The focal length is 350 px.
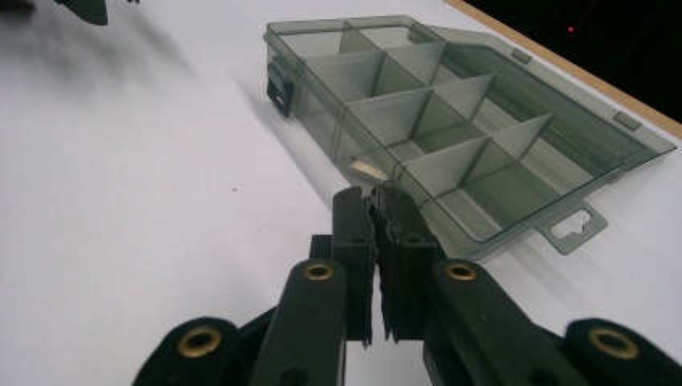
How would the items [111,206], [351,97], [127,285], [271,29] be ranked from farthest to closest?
[351,97], [271,29], [111,206], [127,285]

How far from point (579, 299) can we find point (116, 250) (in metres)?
0.224

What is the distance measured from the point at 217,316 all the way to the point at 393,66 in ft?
0.605

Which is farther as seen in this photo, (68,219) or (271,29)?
(271,29)

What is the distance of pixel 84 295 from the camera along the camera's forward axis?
5.38 inches

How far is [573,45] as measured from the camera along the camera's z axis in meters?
1.689

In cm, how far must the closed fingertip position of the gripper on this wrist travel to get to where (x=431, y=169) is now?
7.7

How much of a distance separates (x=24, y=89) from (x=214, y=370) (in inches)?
10.00

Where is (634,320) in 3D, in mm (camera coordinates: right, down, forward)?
(148, 64, 175)

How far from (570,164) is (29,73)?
34.8 cm

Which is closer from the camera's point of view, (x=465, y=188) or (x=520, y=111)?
(x=465, y=188)

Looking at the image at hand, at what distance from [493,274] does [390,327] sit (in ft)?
0.397

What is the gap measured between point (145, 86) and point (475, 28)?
37.2 centimetres

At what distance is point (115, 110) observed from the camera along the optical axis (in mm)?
213

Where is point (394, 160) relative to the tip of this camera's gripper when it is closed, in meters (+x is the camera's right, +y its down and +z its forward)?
(0.016, -0.022, 0.047)

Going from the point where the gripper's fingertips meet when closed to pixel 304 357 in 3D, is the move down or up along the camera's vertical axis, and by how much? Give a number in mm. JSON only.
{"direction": "down", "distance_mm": 17}

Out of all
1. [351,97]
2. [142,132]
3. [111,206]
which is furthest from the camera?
[351,97]

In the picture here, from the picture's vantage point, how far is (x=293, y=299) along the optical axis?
6.1 cm

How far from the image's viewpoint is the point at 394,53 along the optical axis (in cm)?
24.5

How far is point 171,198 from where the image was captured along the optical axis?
0.575ft

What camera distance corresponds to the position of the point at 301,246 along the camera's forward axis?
0.170 m

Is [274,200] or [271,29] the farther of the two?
[271,29]

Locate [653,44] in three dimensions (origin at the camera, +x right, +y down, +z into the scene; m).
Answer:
(1.141, -0.542, 1.267)

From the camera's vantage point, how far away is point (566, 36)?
5.566 ft

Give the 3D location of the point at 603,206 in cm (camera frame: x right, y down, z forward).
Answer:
(17.7, 0.9, 23.3)

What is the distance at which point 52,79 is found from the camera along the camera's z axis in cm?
22.2

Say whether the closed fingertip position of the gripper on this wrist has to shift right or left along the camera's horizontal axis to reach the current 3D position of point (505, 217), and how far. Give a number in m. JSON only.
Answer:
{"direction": "right", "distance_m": 0.085}
